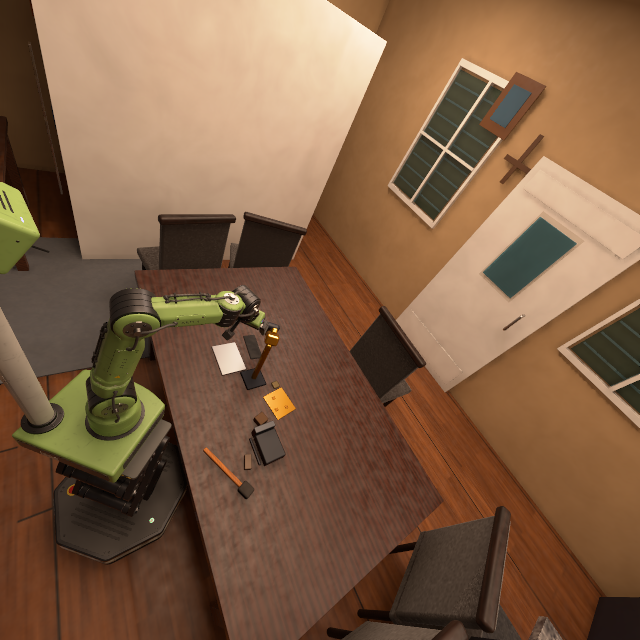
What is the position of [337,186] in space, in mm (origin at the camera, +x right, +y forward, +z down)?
(257, 4213, -1960)

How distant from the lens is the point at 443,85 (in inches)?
112.16

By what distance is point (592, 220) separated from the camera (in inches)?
81.41

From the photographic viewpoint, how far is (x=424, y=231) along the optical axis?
321.6 cm

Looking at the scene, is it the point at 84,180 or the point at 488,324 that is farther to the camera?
the point at 488,324

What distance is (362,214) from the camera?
3.903m

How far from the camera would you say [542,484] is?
2623 mm

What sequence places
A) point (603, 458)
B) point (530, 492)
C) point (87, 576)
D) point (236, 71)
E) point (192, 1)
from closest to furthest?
point (87, 576)
point (192, 1)
point (236, 71)
point (603, 458)
point (530, 492)

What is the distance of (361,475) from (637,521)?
243.3cm

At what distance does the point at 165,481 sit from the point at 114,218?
2.007 m

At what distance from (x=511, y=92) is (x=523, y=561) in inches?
149.61

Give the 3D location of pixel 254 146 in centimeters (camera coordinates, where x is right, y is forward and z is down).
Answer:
(-54.0, 236.3, -142.9)

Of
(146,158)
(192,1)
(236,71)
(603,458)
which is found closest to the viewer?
(192,1)

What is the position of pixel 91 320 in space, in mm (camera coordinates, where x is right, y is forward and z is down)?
(-1677, 2105, 4)

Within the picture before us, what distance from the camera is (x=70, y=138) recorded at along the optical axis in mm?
1797

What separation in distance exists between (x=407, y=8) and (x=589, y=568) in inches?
220.42

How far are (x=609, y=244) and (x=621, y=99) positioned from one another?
96.8 cm

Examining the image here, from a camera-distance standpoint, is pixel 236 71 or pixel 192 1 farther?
pixel 236 71

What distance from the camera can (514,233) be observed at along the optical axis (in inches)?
97.25

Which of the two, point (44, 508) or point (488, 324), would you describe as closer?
point (44, 508)

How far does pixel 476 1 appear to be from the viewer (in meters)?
2.535

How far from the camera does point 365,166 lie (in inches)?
147.80

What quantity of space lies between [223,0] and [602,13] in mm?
2522
